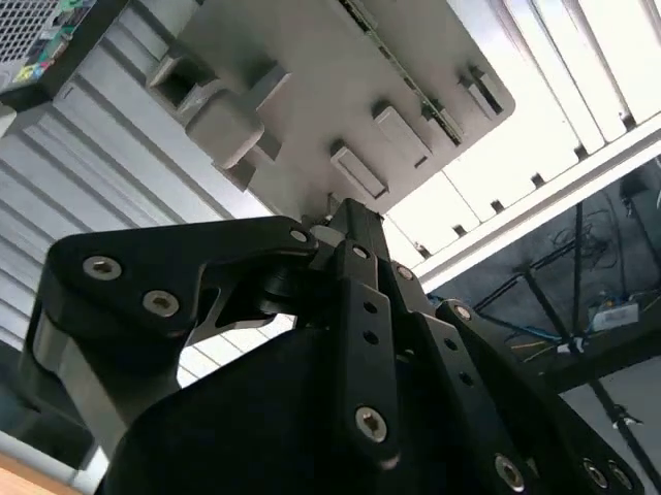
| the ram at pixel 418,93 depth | 31 centimeters |
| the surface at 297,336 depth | 9 centimeters |
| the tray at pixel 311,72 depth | 31 centimeters |
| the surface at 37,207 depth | 39 centimeters |
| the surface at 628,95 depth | 32 centimeters |
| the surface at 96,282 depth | 7 centimeters |
